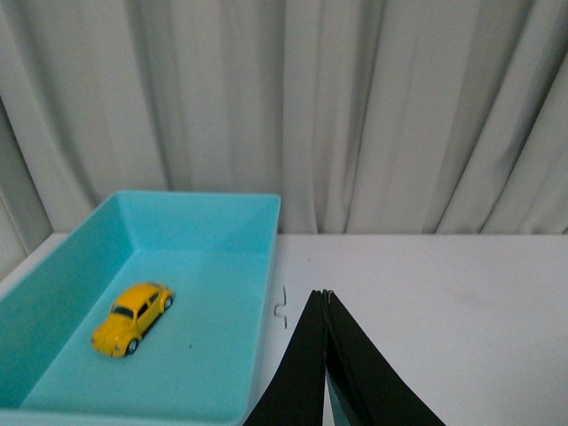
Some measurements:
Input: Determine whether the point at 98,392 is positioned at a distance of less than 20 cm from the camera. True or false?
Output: false
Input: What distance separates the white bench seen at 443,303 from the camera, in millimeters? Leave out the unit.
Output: 468
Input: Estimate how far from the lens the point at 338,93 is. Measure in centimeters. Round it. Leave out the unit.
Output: 47
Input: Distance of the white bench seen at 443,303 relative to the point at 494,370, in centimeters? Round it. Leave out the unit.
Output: 10
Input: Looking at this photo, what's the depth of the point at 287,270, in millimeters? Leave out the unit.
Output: 523
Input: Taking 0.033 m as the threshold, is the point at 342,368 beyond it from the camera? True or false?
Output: true
